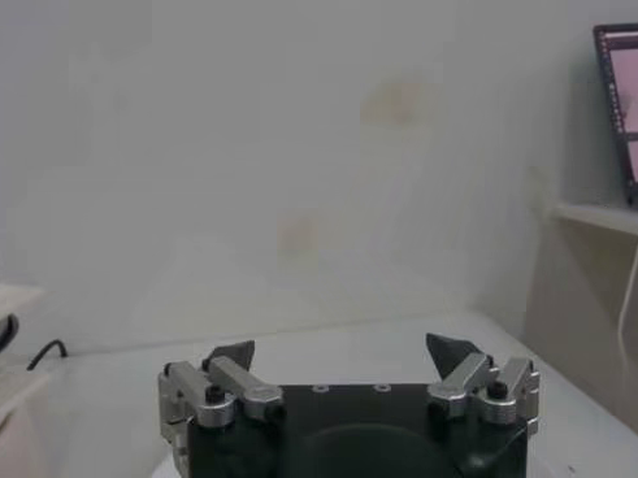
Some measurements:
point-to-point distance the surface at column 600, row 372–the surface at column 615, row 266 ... 0.191 metres
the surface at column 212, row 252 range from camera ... 0.611 metres
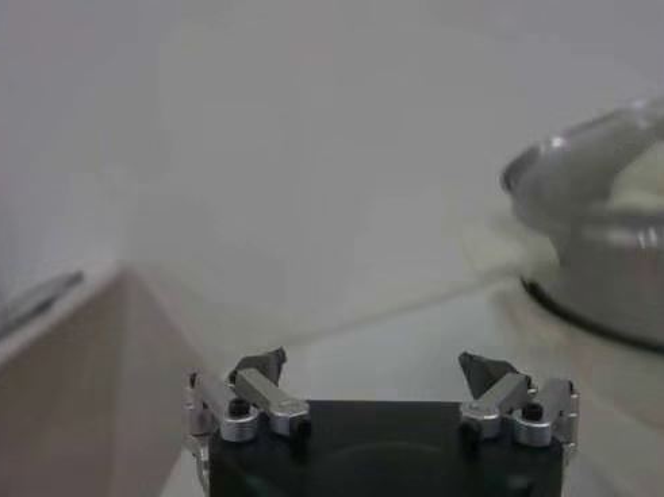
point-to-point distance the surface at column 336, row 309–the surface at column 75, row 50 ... 0.484 metres
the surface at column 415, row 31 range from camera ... 0.521 metres
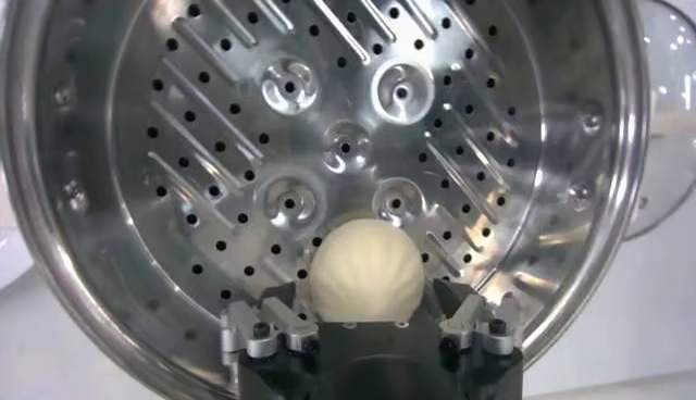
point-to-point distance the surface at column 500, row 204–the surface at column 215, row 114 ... 0.205 metres
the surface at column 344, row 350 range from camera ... 0.147 metres
